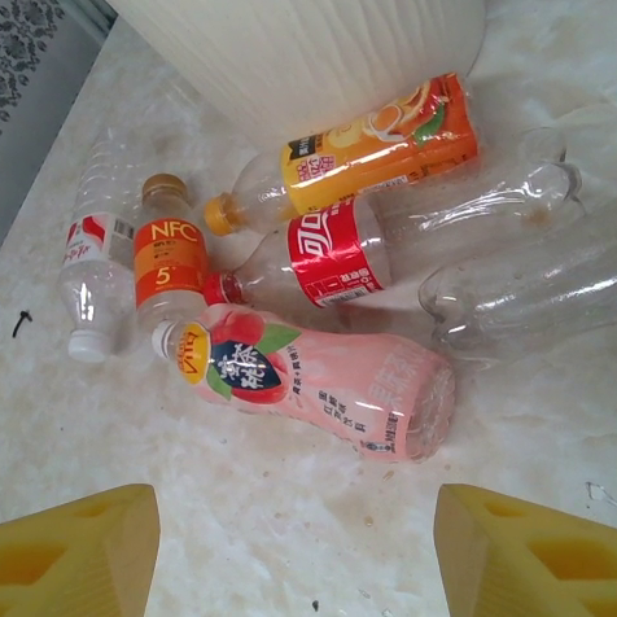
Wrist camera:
Sorting items by how far they are from the camera, closest first, does the orange-label bottle seen at <169, 246> come after the pink-labelled bottle seen at <379, 392>?
[A] no [B] yes

B

Were the two exactly the same model, which would appear tinier in this gripper's view, the pink-labelled bottle seen at <379, 392> or the orange-label bottle seen at <169, 246>?
[A] the orange-label bottle [B] the pink-labelled bottle

A

Nudge the pink-labelled bottle seen at <379, 392> a little leftward in the picture: are the orange-label bottle seen at <169, 246> and the pink-labelled bottle seen at <379, 392> then closer together or further apart?
[A] closer together [B] further apart

A

If the orange-label bottle seen at <169, 246> were shoved to the right across the picture, would it head toward the middle or the edge?
[A] the middle [B] the edge

A

